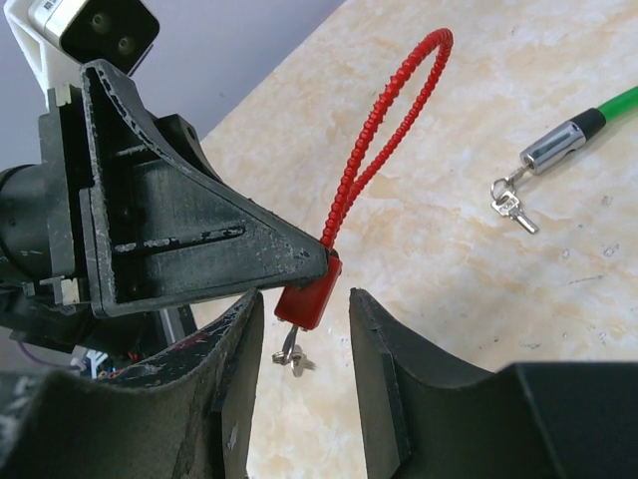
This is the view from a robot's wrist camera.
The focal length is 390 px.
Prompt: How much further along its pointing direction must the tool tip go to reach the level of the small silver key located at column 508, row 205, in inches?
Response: 5 inches

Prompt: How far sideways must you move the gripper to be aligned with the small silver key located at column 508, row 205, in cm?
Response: right by 15 centimetres

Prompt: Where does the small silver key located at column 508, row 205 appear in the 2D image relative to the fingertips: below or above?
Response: above

